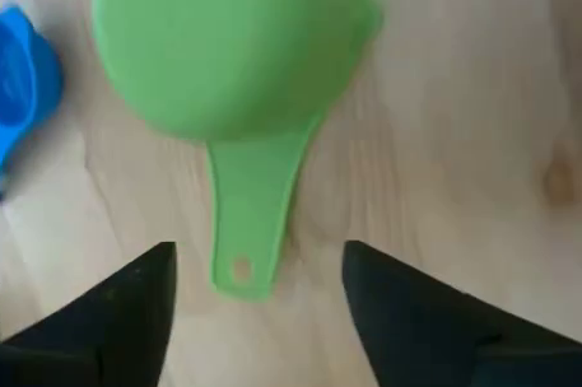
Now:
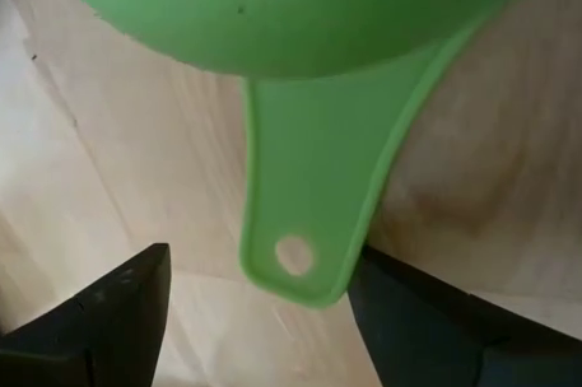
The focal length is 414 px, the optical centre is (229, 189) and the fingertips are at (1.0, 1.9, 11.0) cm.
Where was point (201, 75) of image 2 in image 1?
[188, 164]
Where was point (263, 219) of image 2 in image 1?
[223, 250]
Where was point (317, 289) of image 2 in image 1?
[256, 288]
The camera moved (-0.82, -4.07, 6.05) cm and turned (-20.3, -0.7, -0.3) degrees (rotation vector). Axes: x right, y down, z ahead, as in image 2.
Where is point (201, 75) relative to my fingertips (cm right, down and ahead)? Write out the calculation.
Same point in image 1: (188, 164)
Lens distortion: small
With the camera's turn undone = (188, 164) rotated by (20.3, 0.7, 0.3) degrees = (190, 7)
Disparity in y = 7 − 75 = -68 px
Pixels from centre = 7 − 189 = -182 px
Depth = (focal length × move down − pixels from centre × move ahead) / disparity = (414 × (-4.07) − (-182) × 6.05) / (-68) = (-1684.98 − (-1101.1)) / (-68) = -583.88 / (-68) = 8.6 cm
Right of the camera = (x − centre x) × depth / focal length = (201 − 229) × 8.6 / 414 = -0.6 cm
Down from the camera = (y − centre y) × depth / focal length = (75 − 189) × 8.6 / 414 = -2.4 cm
Offset = (right, down, depth) − fingertips = (-0.6, -2.4, 8.6) − (1.0, 1.9, 11.0) = (-1.6, -4.3, -2.4) cm
Would the fingertips close on that exact spot? no
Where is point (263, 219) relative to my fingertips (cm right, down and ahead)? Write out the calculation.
Same point in image 1: (223, 250)
Lens distortion: small
With the camera's turn undone = (223, 250) rotated by (20.3, 0.7, 0.3) degrees = (228, 102)
Disparity in y = 102 − 219 = -117 px
Pixels from centre = 102 − 189 = -87 px
Depth = (focal length × move down − pixels from centre × move ahead) / disparity = (414 × (-4.07) − (-87) × 6.05) / (-117) = (-1684.98 − (-526.35)) / (-117) = -1158.63 / (-117) = 9.9 cm
Right of the camera = (x − centre x) × depth / focal length = (263 − 229) × 9.9 / 414 = 0.8 cm
Down from the camera = (y − centre y) × depth / focal length = (219 − 189) × 9.9 / 414 = 0.7 cm
Offset = (right, down, depth) − fingertips = (0.8, 0.7, 9.9) − (1.0, 1.9, 11.0) = (-0.2, -1.2, -1.1) cm
Would the fingertips close on that exact spot? maybe
